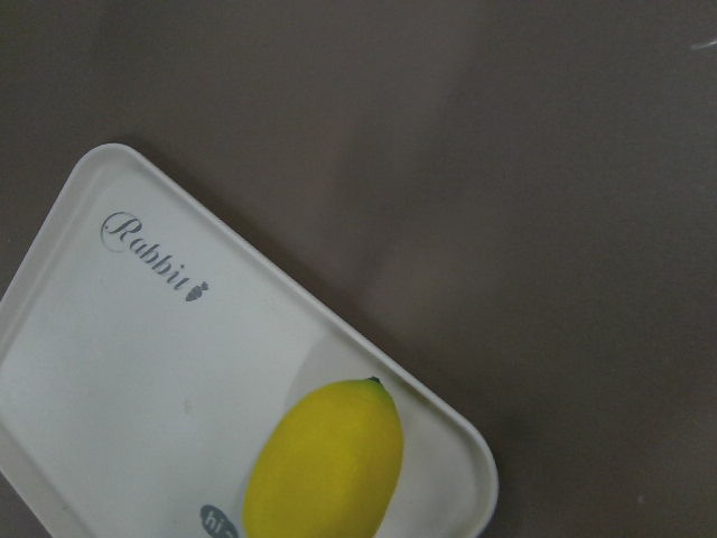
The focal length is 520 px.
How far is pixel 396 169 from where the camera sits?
10.49 inches

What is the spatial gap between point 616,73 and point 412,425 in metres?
0.190

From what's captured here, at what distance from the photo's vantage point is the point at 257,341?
0.944 ft

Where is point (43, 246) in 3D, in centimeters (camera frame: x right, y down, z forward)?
(-20.5, -1.4, 33.4)

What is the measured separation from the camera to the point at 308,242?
28.1 centimetres

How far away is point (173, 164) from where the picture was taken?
312 mm

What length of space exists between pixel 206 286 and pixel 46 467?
0.170 metres

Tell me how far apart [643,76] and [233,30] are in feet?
0.716

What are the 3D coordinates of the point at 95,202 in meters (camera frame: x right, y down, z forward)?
(-0.168, -0.041, 0.330)

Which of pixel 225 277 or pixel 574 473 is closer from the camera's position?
pixel 574 473

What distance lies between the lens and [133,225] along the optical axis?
31.9cm

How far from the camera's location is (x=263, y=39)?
0.965 ft

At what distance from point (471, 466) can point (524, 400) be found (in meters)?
0.041

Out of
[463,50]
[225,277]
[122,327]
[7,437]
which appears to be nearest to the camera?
[463,50]

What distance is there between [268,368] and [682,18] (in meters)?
0.260

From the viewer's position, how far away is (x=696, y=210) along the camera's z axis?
0.729ft

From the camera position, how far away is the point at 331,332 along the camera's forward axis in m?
0.274

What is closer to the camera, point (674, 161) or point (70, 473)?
point (674, 161)

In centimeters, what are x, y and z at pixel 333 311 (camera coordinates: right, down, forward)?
(-1.4, 2.3, 27.6)

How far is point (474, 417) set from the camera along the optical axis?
250 millimetres

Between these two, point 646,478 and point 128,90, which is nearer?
point 646,478

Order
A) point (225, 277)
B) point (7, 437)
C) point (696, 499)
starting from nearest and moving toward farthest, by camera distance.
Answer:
1. point (696, 499)
2. point (225, 277)
3. point (7, 437)

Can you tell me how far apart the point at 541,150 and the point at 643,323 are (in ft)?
0.296
